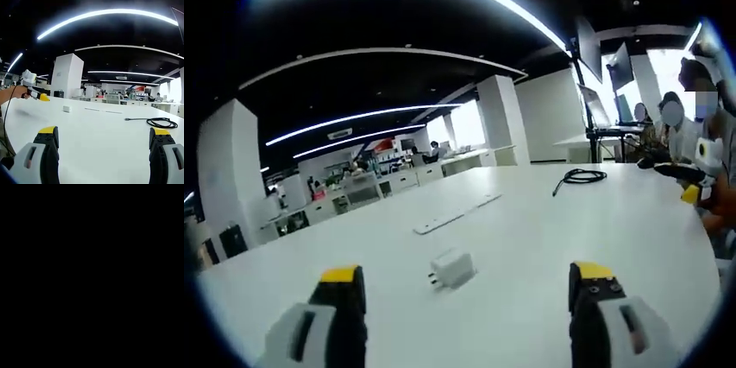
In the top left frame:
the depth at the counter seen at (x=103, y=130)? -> 0.25 m
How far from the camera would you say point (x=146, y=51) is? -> 2.38 m
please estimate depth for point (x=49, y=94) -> 3.51 m
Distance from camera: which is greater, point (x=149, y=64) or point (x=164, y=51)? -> Point (x=149, y=64)
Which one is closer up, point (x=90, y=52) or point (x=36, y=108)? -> Point (x=36, y=108)
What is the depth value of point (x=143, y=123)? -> 0.29 m
